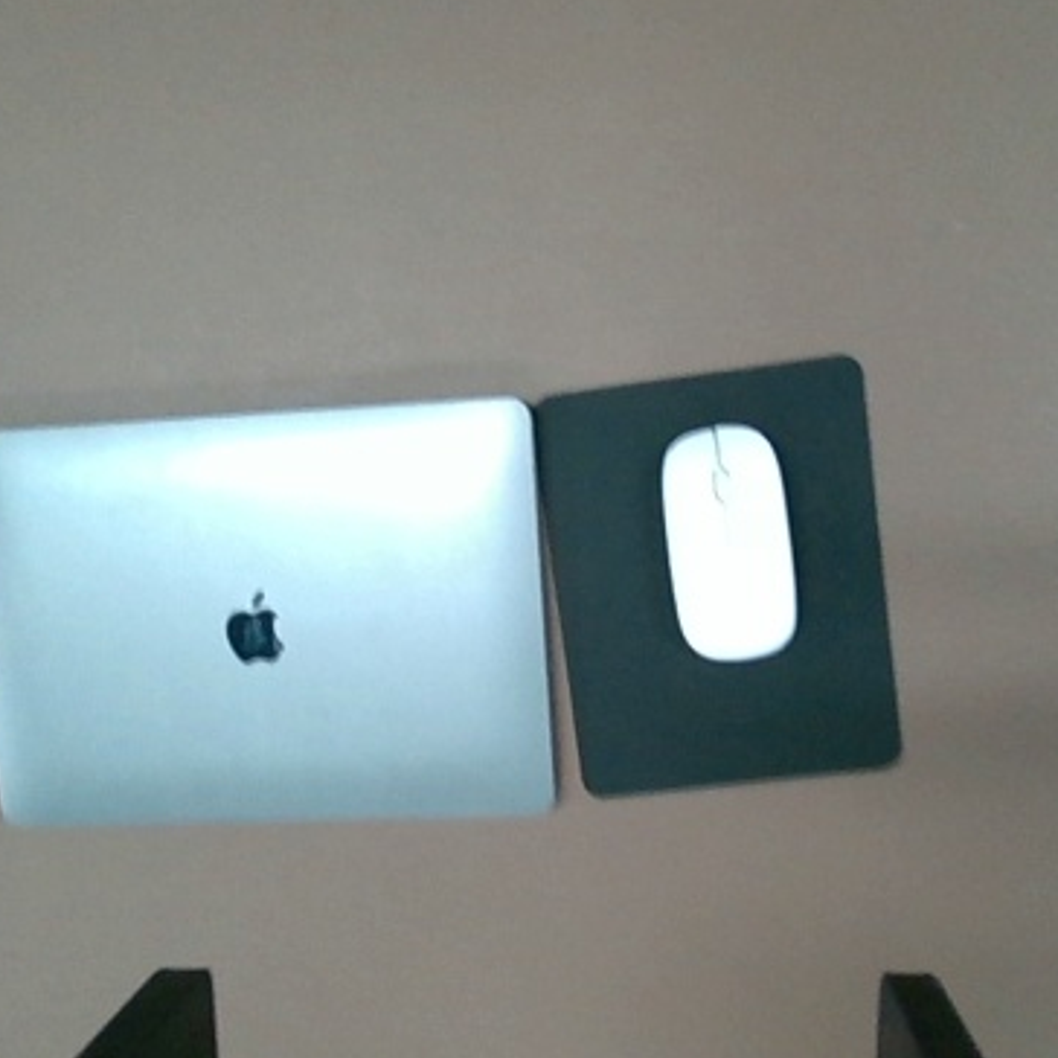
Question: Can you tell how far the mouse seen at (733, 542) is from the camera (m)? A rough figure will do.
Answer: 0.55 meters

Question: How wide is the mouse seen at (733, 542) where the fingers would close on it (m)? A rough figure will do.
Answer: 0.06 meters

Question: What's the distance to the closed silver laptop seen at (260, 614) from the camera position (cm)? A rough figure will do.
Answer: 58 centimeters

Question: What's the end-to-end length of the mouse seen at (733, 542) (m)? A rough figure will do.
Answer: 0.12 meters

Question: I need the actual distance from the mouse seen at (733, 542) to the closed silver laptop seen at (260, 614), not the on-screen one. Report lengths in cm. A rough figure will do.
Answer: 24 centimeters

